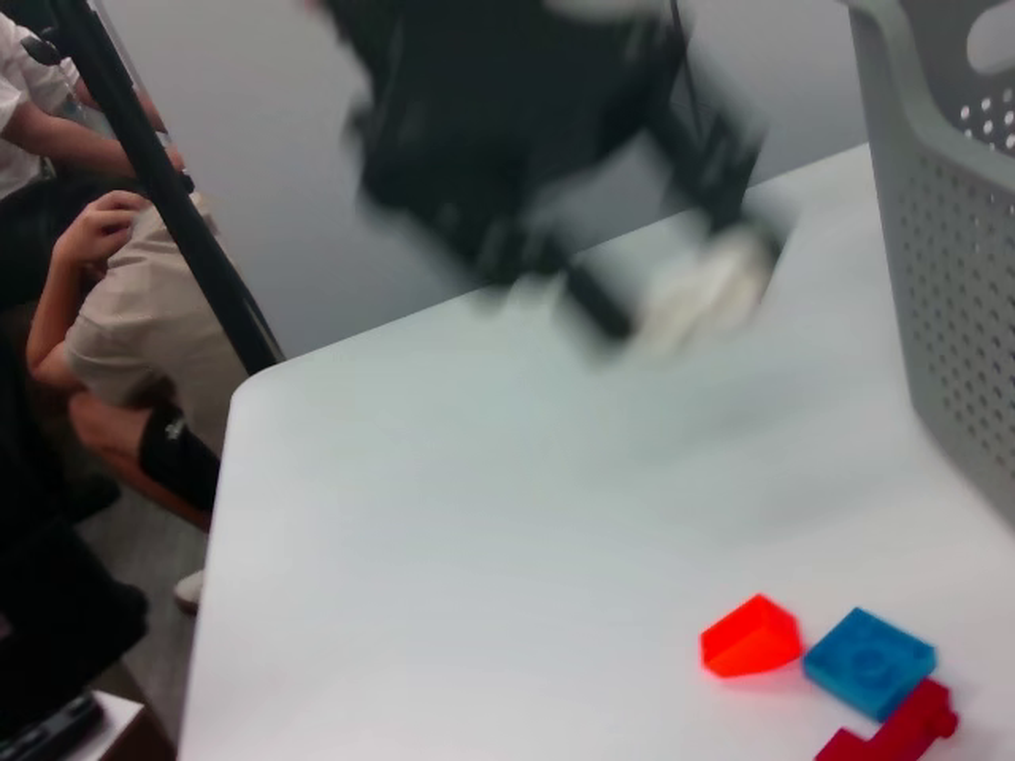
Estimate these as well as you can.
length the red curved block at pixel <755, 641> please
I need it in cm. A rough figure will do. I'd say 4 cm.
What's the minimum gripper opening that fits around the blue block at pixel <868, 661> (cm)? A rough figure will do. That'd be about 3 cm.
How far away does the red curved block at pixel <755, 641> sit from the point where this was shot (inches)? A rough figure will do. About 14 in from the camera.
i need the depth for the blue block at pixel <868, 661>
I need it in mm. Close to 332 mm.
